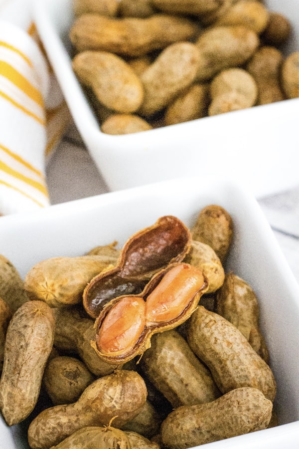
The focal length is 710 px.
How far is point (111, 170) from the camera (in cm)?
26.9
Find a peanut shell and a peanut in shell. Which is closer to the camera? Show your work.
Peanut shell: pixel (228, 353), depth ~ 20.4 cm
Peanut in shell: pixel (130, 33), depth ~ 30.1 cm
Compare the depths: 20.4 < 30.1
Closer: peanut shell
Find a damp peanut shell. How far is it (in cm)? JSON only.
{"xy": [138, 262], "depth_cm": 21.7}
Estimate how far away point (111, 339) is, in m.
0.194
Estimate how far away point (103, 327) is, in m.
0.197
